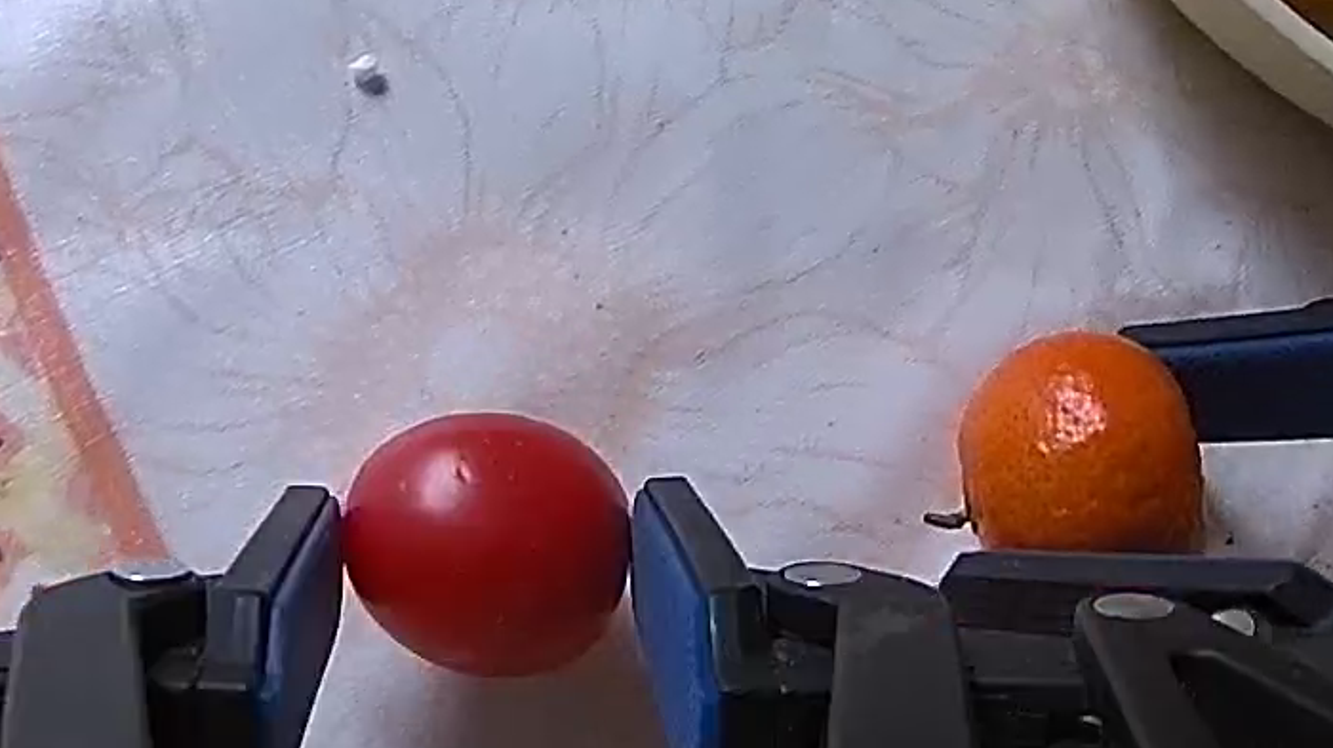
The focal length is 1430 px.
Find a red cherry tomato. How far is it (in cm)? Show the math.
Pixel: (486, 530)
Opposite edges: (485, 413), (485, 674)
Size in the image = 674 − 413 = 261 px
Physical size ≈ 2.9 cm
Distance from the camera = focal length × physical size ÷ size in the image = 1430 × 2.9 ÷ 261 = 15.9 cm
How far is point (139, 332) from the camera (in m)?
0.196
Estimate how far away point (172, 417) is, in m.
0.190
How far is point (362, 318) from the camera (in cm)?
19.8
